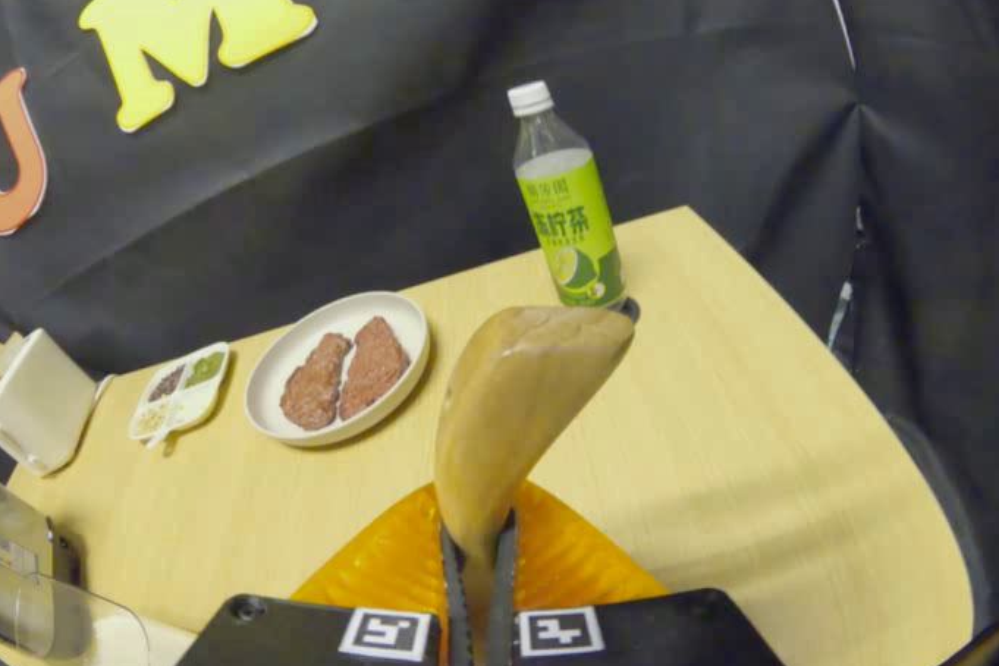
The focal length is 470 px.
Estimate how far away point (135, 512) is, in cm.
35.1
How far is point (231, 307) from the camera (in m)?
0.68
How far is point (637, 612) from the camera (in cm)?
6.1
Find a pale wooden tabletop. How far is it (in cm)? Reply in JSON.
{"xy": [731, 449], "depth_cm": 23.3}
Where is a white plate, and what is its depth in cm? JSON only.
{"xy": [338, 366], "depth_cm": 43.8}
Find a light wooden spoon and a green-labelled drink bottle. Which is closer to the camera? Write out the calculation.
Light wooden spoon: at (511, 405), depth ≈ 8.9 cm
Green-labelled drink bottle: at (566, 200), depth ≈ 31.1 cm
Compare the depths: 8.9 < 31.1
Answer: light wooden spoon
